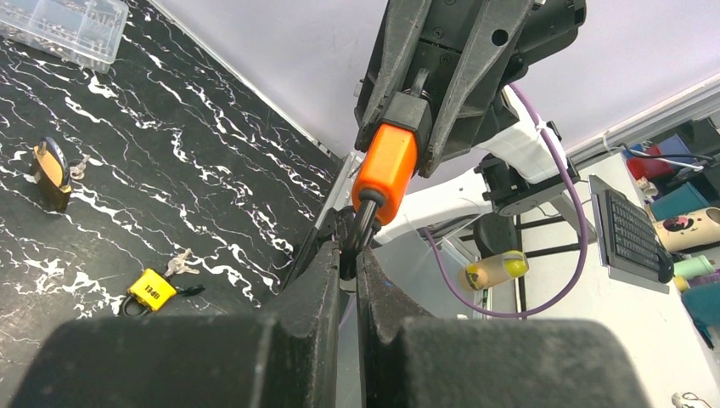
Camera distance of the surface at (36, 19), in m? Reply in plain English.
From where the picture was taken, the surface at (36, 19) is about 0.521 metres away.
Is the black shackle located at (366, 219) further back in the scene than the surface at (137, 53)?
No
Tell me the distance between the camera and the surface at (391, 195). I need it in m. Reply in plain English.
The z-distance from the camera to the surface at (391, 195) is 0.140 metres.
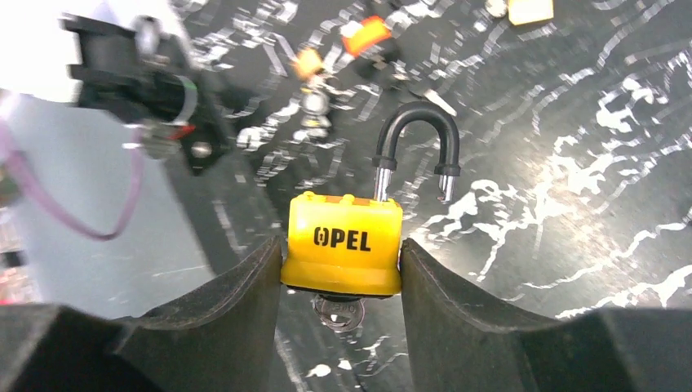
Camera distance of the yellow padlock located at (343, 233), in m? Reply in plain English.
From where the picture was taken, the yellow padlock located at (343, 233) is about 0.133 metres away.
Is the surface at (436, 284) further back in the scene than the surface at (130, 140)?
No
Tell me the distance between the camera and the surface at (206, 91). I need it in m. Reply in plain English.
The z-distance from the camera to the surface at (206, 91) is 0.456 metres.
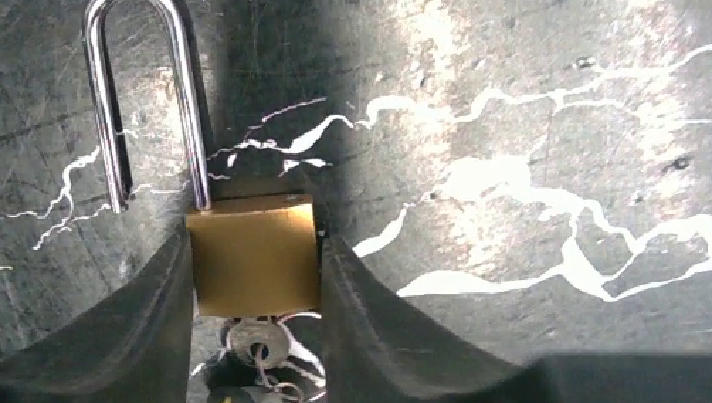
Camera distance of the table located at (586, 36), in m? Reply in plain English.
From where the picture was taken, the table located at (586, 36) is about 0.142 metres away.
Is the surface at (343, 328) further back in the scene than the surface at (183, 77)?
No
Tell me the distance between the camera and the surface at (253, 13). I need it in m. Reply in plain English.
The z-distance from the camera to the surface at (253, 13) is 0.134 metres.
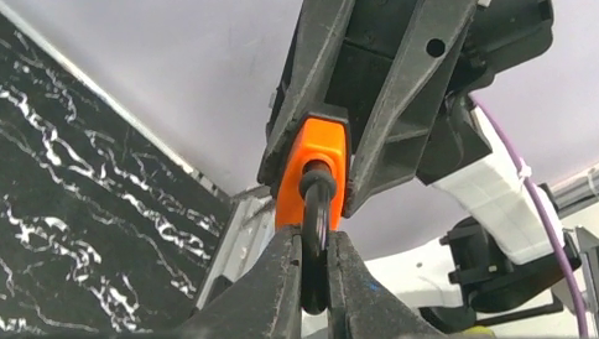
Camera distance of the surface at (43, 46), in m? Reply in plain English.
From where the picture was taken, the surface at (43, 46) is about 0.742 metres away.
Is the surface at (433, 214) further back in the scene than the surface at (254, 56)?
Yes
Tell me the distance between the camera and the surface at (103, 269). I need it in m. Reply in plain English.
The z-distance from the camera to the surface at (103, 269) is 0.634 metres.
